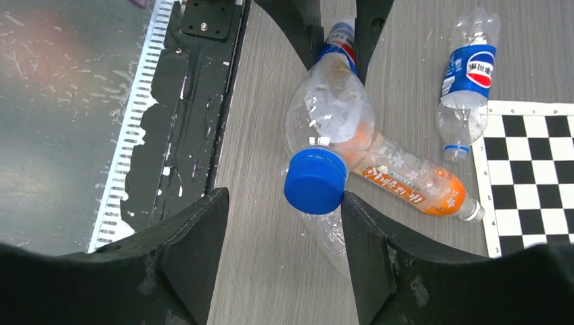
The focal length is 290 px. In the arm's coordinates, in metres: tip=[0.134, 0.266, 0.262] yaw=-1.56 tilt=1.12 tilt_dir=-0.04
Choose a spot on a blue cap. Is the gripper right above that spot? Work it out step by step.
Blue cap: pixel (315, 181)
Going straight down, the gripper lands at: (282, 196)
Gap right in the picture ≈ 0.014 m
Gap up in the picture ≈ 0.006 m
Picture right, in the arm's axes = (cos(yaw), sin(yaw)) = (cos(-1.56), sin(-1.56)) = (0.011, -1.000)
Picture up, in the arm's axes = (-sin(yaw), cos(yaw)) = (1.000, 0.011)
Move = gap right · picture right + gap up · picture up = 0.014 · (0.011, -1.000) + 0.006 · (1.000, 0.011) = (0.006, -0.014) m
New position = tip + move = (0.134, 0.266) + (0.006, -0.014) = (0.140, 0.252) m
Length of the move = √(0.006² + (-0.014)²) = 0.015 m
Lined up (within 0.02 m)? 0.015 < 0.02, so yes
